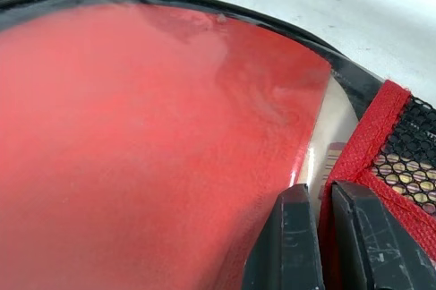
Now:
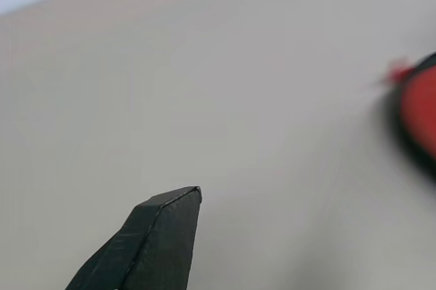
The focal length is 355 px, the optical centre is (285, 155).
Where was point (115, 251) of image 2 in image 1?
on the gripper
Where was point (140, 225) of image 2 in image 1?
on the gripper
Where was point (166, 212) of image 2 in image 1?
on the gripper
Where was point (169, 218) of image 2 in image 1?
on the gripper
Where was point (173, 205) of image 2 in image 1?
on the gripper
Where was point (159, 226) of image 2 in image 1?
on the gripper
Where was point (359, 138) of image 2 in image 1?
out of view
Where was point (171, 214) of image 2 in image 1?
on the gripper
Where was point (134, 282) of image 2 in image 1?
on the gripper
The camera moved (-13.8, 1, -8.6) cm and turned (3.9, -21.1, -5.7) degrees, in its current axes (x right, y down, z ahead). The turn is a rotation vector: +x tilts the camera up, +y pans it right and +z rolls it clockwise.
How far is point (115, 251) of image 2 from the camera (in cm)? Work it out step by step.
In image 1: it moves with the camera, so can't triangulate
Depth ≈ 6.6 cm
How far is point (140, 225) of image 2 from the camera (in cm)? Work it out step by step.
In image 1: it moves with the camera, so can't triangulate
Depth ≈ 7.2 cm
